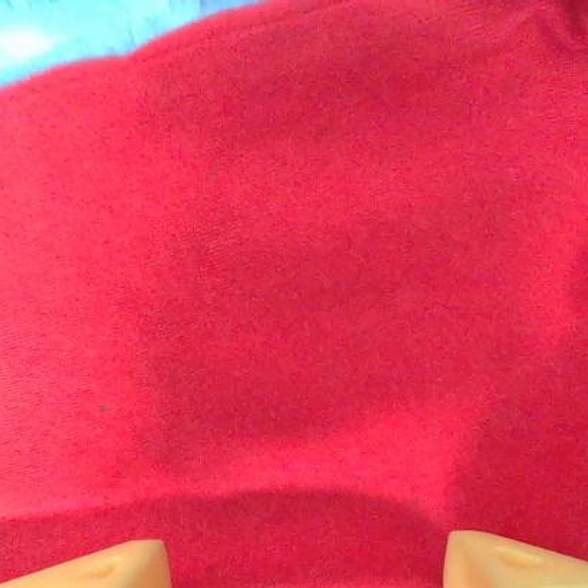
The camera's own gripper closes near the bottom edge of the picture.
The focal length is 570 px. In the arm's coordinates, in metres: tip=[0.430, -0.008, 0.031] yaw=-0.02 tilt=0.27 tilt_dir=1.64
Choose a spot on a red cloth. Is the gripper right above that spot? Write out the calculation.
Red cloth: at (300, 290)
Spot straight below the gripper: (307, 519)
Error right in the picture ≈ 0.000 m
Error up in the picture ≈ 0.044 m
Picture right, in the arm's axes = (cos(yaw), sin(yaw)) = (cos(-0.02), sin(-0.02)) = (1.000, -0.020)
Picture up, in the arm's axes = (-sin(yaw), cos(yaw)) = (0.020, 1.000)
Move = error right * picture right + error up * picture up = 0.000 * (1.000, -0.020) + 0.044 * (0.020, 1.000) = (0.001, 0.044) m
Goal = tip + move = (0.430, -0.008) + (0.001, 0.044) = (0.431, 0.036) m
Length of the move = sqrt(0.001^2 + 0.044^2) = 0.044 m
Lined up (within 0.02 m)? 0.044 >= 0.02, so no
